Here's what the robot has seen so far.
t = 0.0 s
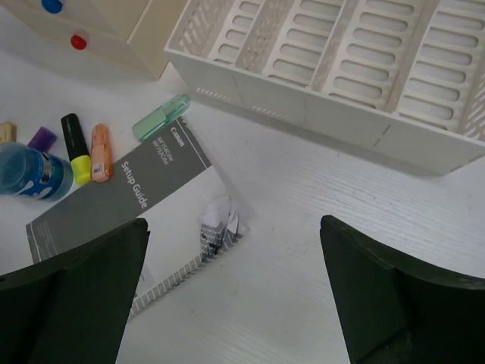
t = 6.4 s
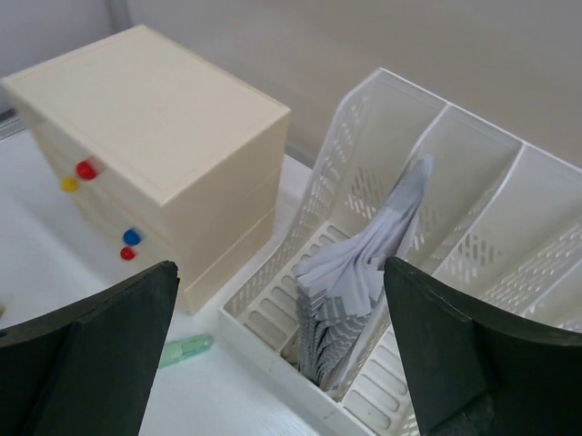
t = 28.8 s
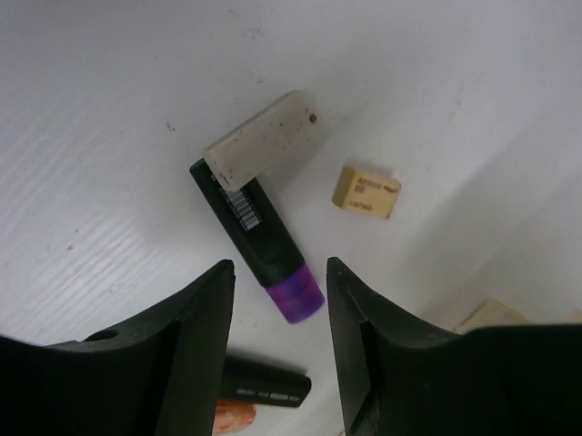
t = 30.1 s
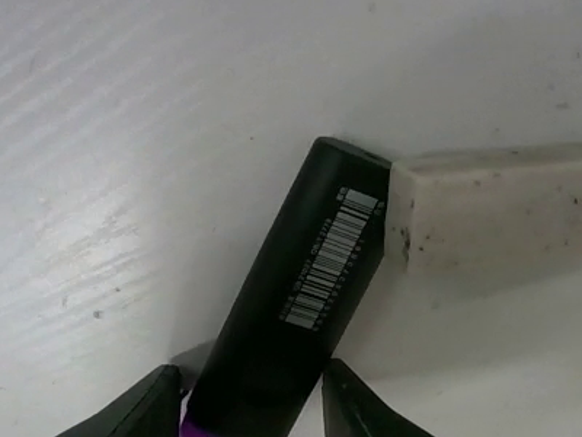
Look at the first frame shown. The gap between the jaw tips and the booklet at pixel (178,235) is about 23 cm.
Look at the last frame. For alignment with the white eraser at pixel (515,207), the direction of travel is right.
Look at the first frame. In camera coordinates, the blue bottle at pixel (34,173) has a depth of 35 cm.
